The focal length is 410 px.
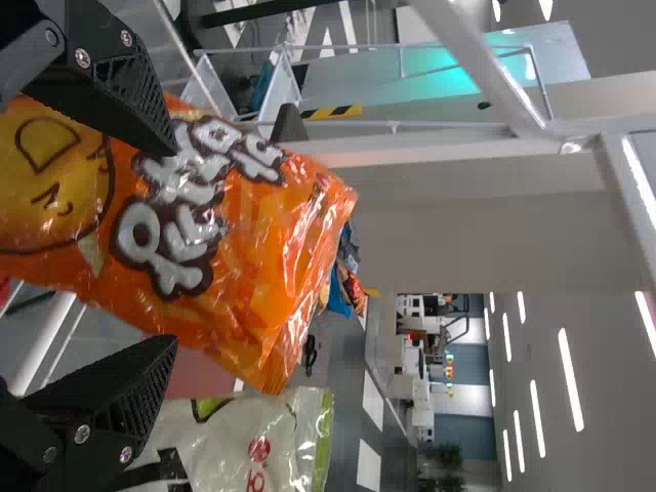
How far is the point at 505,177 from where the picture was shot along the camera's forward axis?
153.5 cm

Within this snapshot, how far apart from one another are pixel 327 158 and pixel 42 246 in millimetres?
182

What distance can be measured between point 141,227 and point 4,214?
0.199 ft

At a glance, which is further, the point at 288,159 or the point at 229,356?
the point at 288,159

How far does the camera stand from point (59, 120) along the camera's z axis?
0.193m

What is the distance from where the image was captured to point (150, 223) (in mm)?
196

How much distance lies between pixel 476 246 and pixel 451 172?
39.1cm

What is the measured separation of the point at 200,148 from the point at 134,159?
1.38 inches

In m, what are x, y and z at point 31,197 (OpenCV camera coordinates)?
(-0.140, -0.022, 0.186)

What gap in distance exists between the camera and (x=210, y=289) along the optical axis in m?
0.194

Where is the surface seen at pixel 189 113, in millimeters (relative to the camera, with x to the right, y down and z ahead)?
(-85, -78, 240)

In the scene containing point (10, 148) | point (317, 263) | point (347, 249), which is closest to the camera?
point (10, 148)

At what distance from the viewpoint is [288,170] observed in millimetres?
254

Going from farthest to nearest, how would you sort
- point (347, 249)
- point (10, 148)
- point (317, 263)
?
point (347, 249), point (317, 263), point (10, 148)

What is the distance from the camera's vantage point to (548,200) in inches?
60.03

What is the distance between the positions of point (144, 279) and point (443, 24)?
0.666 feet

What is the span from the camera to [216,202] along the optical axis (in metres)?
0.211

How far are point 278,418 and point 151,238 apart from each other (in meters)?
0.105

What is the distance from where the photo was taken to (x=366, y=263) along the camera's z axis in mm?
1961

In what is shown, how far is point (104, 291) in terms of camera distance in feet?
0.645

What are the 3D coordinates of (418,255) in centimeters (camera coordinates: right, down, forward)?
(39.7, 5.6, 187.0)

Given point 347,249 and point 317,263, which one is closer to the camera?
point 317,263

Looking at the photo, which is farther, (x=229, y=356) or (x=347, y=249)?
(x=347, y=249)
